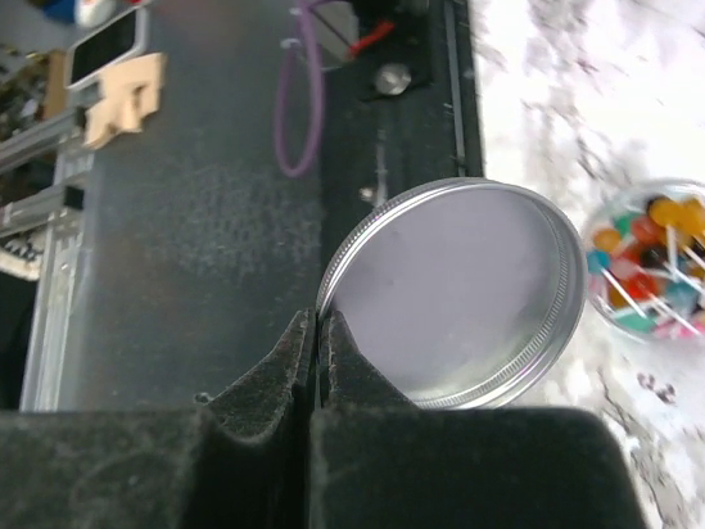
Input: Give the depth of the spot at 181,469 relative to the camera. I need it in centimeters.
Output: roughly 3.2 centimeters
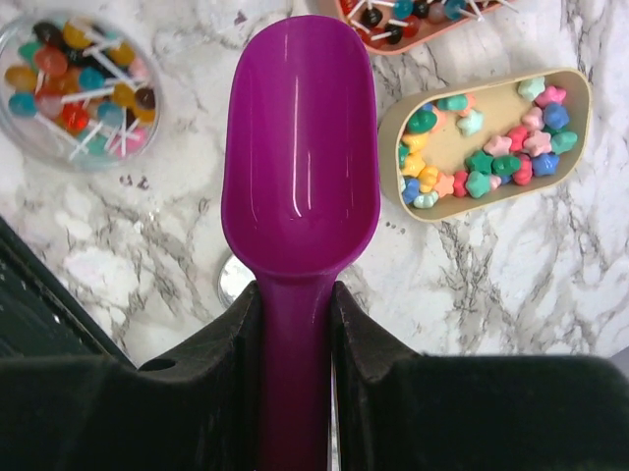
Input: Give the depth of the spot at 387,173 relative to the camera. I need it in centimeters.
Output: roughly 31.3 centimeters
